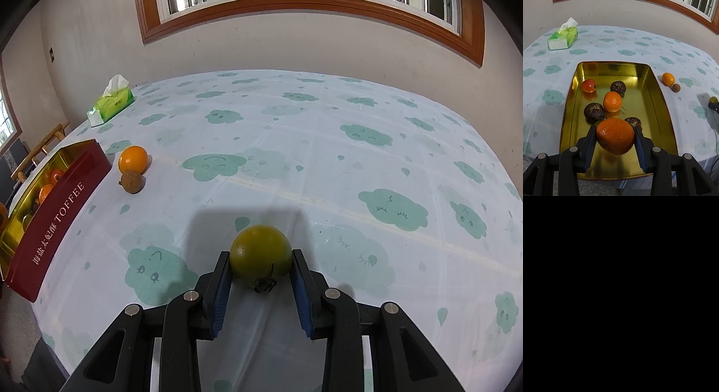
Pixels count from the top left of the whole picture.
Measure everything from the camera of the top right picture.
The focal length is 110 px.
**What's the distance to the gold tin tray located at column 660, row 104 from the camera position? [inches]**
8.2

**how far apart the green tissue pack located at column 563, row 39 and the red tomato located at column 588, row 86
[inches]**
10.5

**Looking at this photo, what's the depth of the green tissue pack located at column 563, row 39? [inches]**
12.8

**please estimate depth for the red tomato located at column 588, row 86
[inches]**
8.8

